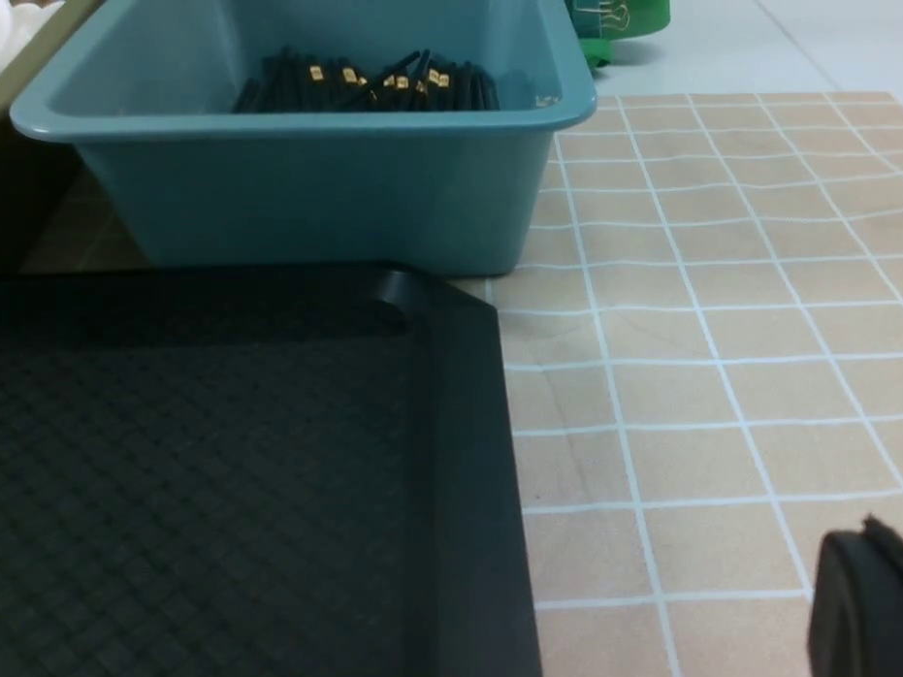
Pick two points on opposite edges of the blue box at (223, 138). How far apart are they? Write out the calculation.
Actual size: about 19.9 cm
Edge pixels: (33, 138), (551, 138)
Size in the image = 551 - 33 = 518 px
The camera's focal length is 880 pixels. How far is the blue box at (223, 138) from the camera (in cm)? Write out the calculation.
Depth = focal length * actual size / size in the image = 880 * 19.9 / 518 = 33.8 cm
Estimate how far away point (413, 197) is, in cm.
38.4
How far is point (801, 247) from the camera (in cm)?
47.2
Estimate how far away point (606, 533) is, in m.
0.309
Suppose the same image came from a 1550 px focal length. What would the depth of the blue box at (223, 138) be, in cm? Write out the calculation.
Depth = focal length * actual size / size in the image = 1550 * 19.9 / 518 = 59.5 cm
